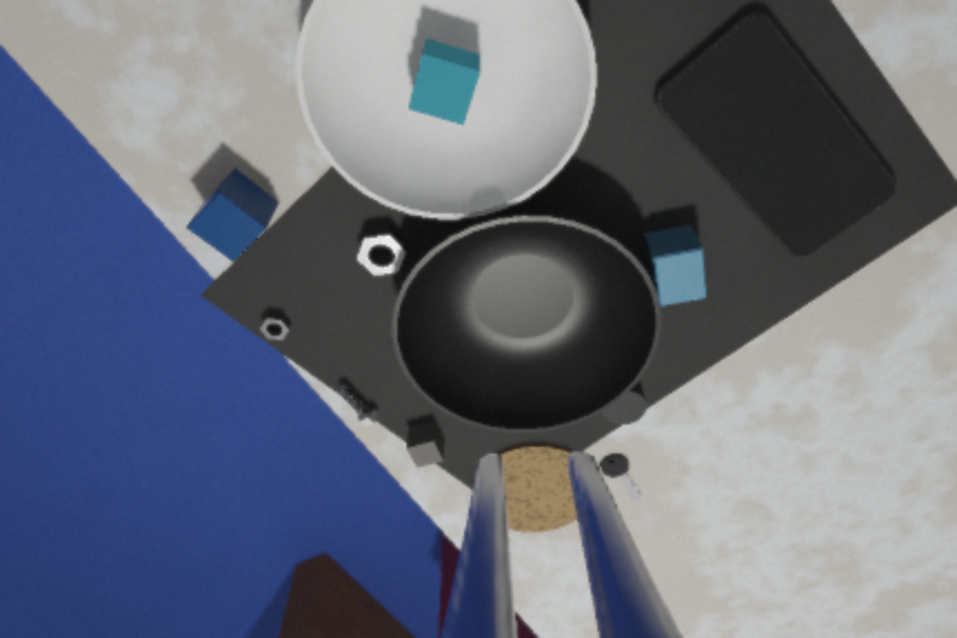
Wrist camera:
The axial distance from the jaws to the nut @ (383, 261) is 32 cm.
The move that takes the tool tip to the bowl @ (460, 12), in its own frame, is 1 cm left, 1 cm up and 31 cm forward.
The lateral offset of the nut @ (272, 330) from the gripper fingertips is 13 cm left.
